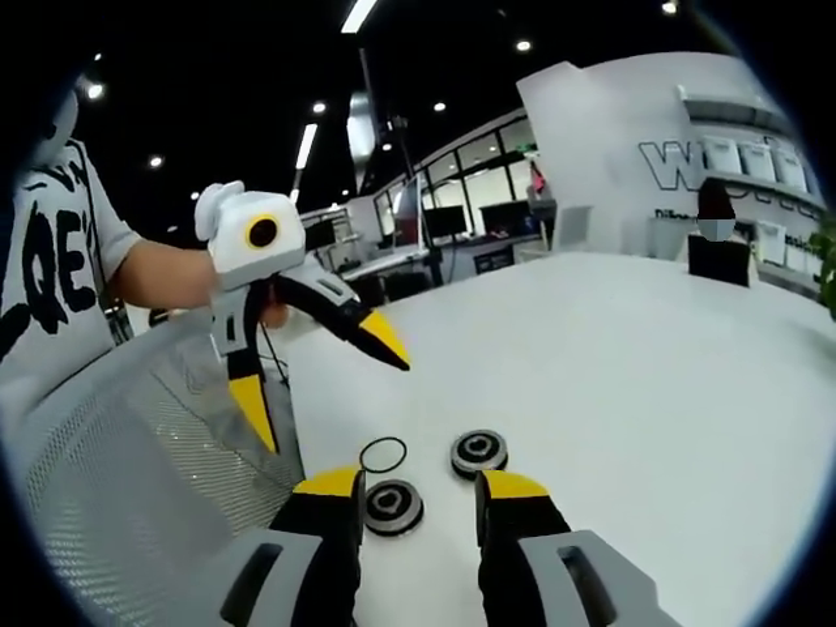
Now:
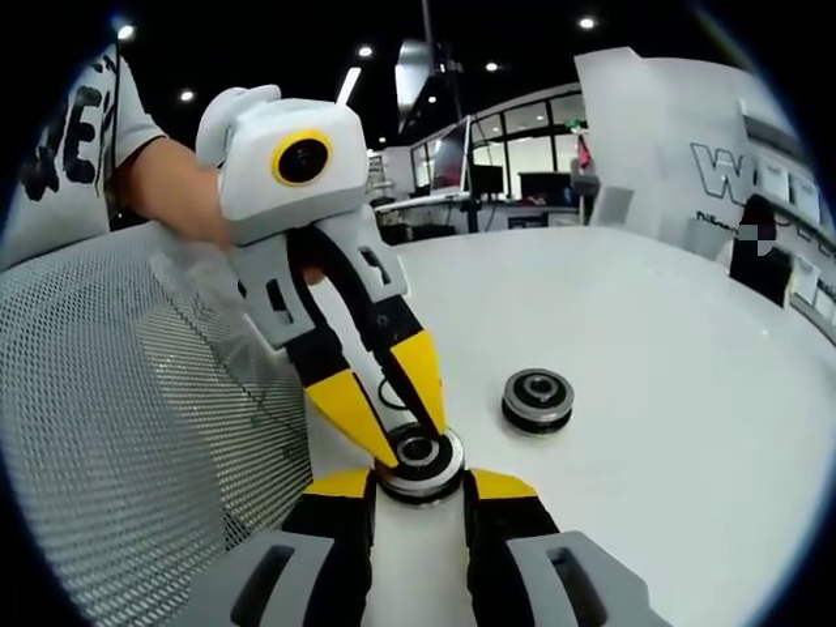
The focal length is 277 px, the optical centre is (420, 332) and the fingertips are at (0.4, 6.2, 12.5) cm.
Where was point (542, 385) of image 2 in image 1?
[479, 445]
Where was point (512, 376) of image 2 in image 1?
[459, 438]
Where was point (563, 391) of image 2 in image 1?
[497, 446]
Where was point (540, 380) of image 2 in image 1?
[477, 441]
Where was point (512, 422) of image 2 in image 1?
[460, 474]
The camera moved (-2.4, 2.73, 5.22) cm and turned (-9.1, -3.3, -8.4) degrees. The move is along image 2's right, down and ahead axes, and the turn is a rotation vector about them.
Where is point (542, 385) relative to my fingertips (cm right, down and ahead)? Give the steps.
In image 1: (479, 445)
Lens distortion: too large to triangulate
Estimated depth ≈ 14.5 cm
Right of the camera ≈ 7.0 cm
Down from the camera ≈ 3.1 cm
From the fingertips = (right, down, depth) - fingertips = (7.0, 3.1, 14.5) - (0.4, 6.2, 12.5) = (6.6, -3.1, 2.0) cm
If I closed now, would that point be between the fingertips? no
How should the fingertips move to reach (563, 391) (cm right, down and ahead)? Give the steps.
In image 1: (497, 446)
Lens distortion: too large to triangulate
Estimated depth ≈ 13.8 cm
Right of the camera ≈ 8.0 cm
Down from the camera ≈ 3.3 cm
From the fingertips = (right, down, depth) - fingertips = (8.0, 3.3, 13.8) - (0.4, 6.2, 12.5) = (7.6, -2.9, 1.3) cm
If I closed now, would that point be between the fingertips? no
